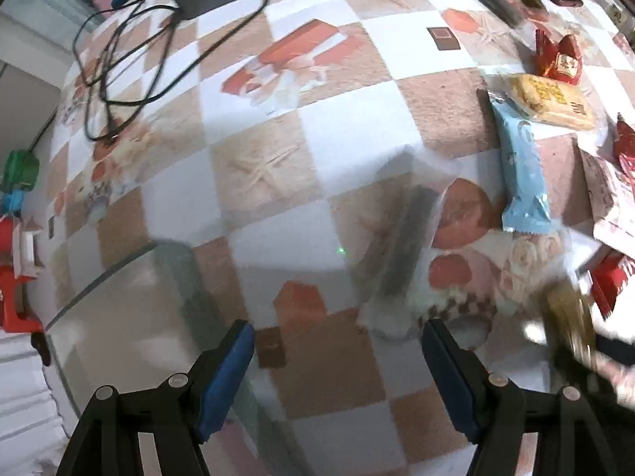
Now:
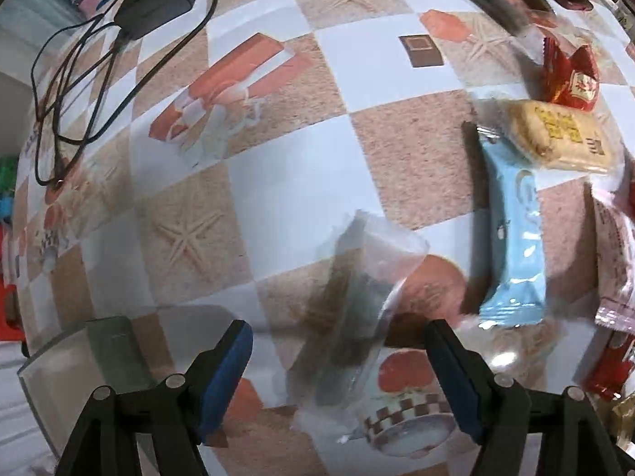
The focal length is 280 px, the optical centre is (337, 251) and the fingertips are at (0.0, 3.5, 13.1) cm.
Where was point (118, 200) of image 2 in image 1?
[188, 144]
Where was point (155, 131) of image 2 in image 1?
[228, 88]
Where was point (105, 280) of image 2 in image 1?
[171, 213]
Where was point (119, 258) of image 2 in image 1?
[189, 192]
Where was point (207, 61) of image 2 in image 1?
[271, 37]
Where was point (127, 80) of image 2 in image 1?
[188, 51]
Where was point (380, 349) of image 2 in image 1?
[429, 250]
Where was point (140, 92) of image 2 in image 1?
[205, 59]
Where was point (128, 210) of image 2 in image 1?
[200, 151]
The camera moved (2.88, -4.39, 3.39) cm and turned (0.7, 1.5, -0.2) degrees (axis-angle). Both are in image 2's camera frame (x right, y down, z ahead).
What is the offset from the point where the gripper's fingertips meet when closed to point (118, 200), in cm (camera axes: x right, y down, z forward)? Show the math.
Same point in image 1: (188, 144)
Lens distortion: too large to triangulate
Estimated depth ≈ 13.8 cm
Right of the camera ≈ -14.2 cm
Down from the camera ≈ -3.3 cm
From the fingertips = (right, down, depth) − fingertips = (-14.2, -3.3, 13.8) − (0.0, 3.5, 13.1) = (-14.2, -6.8, 0.7) cm
Would closing now pinch that exact spot? no
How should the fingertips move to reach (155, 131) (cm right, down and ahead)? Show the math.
Same point in image 1: (228, 88)
Lens distortion: too large to triangulate
Estimated depth ≈ 13.7 cm
Right of the camera ≈ -11.4 cm
Down from the camera ≈ -7.6 cm
From the fingertips = (right, down, depth) − fingertips = (-11.4, -7.6, 13.7) − (0.0, 3.5, 13.1) = (-11.4, -11.1, 0.6) cm
Would closing now pinch that exact spot? no
